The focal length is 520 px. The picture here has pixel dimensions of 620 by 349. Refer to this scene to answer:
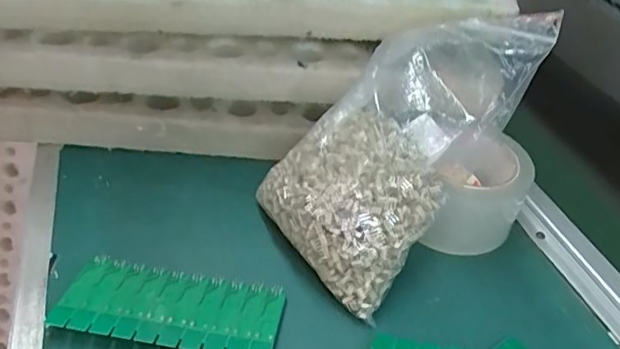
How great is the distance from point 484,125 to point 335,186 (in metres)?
0.103

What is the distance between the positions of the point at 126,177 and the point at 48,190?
171 mm

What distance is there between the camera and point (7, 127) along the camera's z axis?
1.498ft

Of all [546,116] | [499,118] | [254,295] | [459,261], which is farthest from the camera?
[546,116]

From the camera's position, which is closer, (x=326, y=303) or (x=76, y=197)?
(x=326, y=303)

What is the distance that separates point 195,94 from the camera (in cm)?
44.0

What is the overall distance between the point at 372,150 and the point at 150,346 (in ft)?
0.634

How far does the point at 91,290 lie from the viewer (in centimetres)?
34.8

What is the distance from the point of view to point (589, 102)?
0.521 meters

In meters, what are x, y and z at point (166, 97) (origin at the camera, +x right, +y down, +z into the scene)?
(-0.121, -0.065, 0.443)

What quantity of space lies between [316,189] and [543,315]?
0.190m

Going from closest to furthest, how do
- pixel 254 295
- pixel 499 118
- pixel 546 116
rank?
pixel 499 118
pixel 254 295
pixel 546 116

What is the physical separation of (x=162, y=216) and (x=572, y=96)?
41.1 cm

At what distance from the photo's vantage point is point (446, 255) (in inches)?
15.72

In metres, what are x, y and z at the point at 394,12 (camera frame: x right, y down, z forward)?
(0.065, -0.125, 0.403)

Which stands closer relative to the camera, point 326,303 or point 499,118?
point 499,118

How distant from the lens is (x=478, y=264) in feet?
1.305

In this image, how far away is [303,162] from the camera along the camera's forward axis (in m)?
0.369

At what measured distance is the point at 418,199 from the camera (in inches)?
14.07

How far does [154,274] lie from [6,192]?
0.821 metres

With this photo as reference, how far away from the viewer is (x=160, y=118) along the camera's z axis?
0.455 meters

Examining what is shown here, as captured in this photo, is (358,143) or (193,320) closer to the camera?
(193,320)

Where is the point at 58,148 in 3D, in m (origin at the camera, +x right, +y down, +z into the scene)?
(-0.227, -0.023, 0.479)
